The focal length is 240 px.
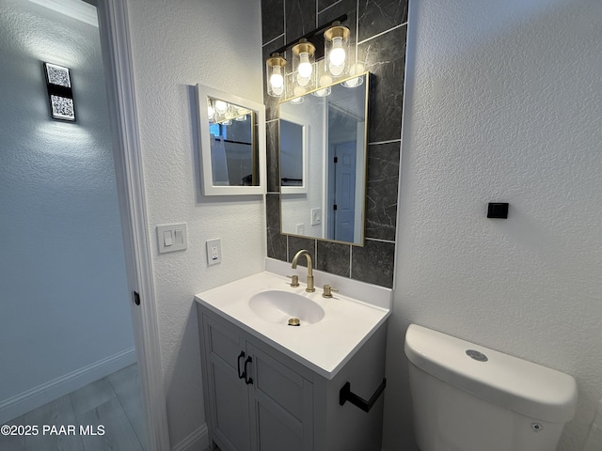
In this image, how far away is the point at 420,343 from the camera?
88 centimetres

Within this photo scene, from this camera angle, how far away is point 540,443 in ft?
2.17

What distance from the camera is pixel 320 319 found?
42.0 inches

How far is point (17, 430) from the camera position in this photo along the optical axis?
4.46 ft

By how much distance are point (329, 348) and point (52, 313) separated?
71.9 inches

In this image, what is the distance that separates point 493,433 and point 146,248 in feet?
4.41

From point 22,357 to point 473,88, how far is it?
2.65 meters

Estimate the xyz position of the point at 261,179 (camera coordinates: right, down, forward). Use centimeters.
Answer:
(-22, -26, 138)

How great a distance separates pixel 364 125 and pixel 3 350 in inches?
91.0

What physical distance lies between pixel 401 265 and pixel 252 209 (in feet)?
2.76

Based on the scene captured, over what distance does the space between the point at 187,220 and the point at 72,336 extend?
1353 millimetres

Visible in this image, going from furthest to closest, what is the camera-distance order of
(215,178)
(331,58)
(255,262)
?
1. (255,262)
2. (215,178)
3. (331,58)

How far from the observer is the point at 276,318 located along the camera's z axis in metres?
1.21

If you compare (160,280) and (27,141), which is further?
(27,141)

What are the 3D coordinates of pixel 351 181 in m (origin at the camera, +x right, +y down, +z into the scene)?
(0.23, -0.20, 1.10)

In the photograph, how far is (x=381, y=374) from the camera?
3.60 feet

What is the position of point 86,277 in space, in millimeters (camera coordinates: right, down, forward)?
(-1453, 353, 1642)

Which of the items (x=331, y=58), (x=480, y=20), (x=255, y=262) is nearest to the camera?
(x=480, y=20)

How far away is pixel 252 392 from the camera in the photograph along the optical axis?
0.97m

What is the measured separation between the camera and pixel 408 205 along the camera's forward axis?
973mm

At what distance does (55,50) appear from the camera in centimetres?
144

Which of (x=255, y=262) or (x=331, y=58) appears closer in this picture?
(x=331, y=58)
